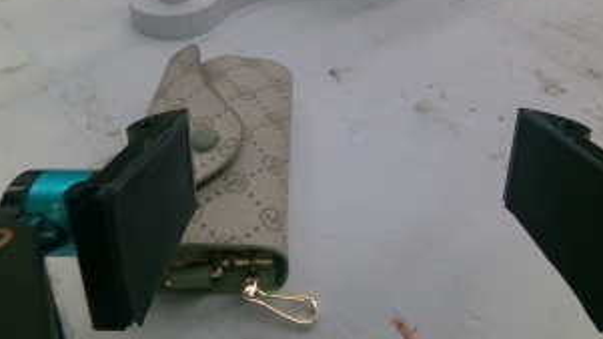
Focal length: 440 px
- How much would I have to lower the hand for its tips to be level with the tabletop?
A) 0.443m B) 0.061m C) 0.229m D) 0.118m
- B) 0.061m
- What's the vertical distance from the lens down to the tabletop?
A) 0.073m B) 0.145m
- B) 0.145m
